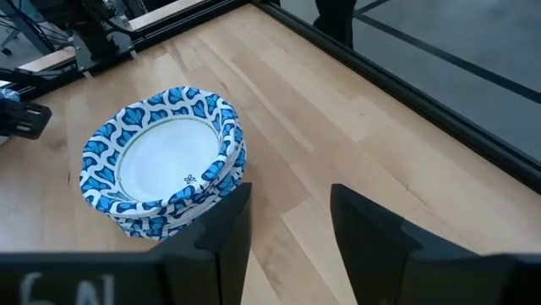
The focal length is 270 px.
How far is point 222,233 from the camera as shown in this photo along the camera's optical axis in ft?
0.217

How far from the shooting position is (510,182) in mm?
281

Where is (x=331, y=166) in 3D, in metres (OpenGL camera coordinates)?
(0.076, -0.018, -0.334)

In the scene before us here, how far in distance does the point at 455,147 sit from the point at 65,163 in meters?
0.558

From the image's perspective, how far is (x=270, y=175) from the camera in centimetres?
34.7

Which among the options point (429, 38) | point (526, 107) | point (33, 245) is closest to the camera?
point (33, 245)

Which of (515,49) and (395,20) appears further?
(395,20)

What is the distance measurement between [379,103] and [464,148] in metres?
0.118

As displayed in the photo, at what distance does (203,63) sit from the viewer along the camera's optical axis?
0.539 metres

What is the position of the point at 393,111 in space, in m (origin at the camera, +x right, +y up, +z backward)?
(0.168, 0.055, -0.370)

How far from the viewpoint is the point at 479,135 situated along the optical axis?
1.035ft

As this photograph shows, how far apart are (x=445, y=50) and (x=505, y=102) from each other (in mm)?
527

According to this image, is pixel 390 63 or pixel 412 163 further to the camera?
pixel 390 63

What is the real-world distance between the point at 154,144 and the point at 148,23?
47.5cm

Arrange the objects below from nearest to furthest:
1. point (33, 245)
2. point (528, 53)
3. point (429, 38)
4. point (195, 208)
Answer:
1. point (195, 208)
2. point (33, 245)
3. point (528, 53)
4. point (429, 38)

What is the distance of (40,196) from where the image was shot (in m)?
0.401

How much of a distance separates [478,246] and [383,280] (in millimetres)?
254

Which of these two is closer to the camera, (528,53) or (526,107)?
(526,107)

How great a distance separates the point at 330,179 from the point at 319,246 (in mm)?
81

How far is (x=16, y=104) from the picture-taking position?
0.401 meters

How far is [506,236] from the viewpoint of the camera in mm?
251

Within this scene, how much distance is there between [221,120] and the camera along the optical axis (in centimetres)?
32.1

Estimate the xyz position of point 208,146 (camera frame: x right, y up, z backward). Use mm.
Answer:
(-75, 6, -335)
